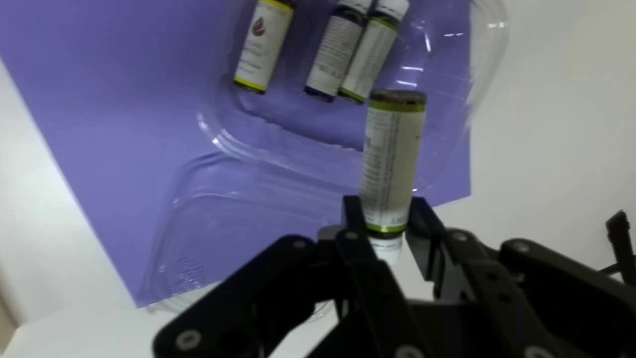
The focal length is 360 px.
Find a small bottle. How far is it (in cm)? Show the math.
Position in the image: (392, 159)
Edge pixels: (361, 173), (414, 178)
Apparent span = sqrt((414 - 361)^2 + (178 - 173)^2) = 53 px
Physical span: about 2.3 cm
Depth = focal length * physical span / apparent span = 360 * 2.3 / 53 = 15.6 cm
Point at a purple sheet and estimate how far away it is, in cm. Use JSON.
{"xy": [99, 109], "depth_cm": 24.6}
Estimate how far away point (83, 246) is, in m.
0.276
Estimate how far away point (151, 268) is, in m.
0.299
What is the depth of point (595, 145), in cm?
40.5
